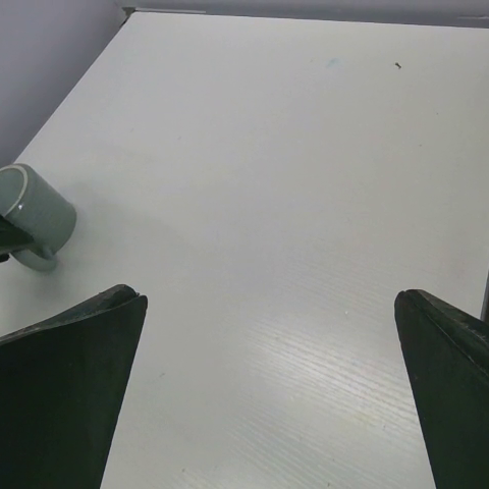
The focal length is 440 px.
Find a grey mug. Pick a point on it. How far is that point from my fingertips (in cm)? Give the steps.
Where the fingertips would meet: pixel (268, 296), depth ≈ 14.9 cm
Grey mug: pixel (16, 191), depth ≈ 52.9 cm
Forward = object depth − fingertip depth = 52.9 − 14.9 = 38.0 cm
Right of the fingertips ≈ -31.1 cm
Down from the fingertips ≈ -8.0 cm
Distance = √(forward² + right² + down²) = √(38.0² + (-31.1)² + (-8.0)²) = 49.8 cm
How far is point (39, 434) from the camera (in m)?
0.09
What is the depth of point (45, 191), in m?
0.54
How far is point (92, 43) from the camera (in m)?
0.81
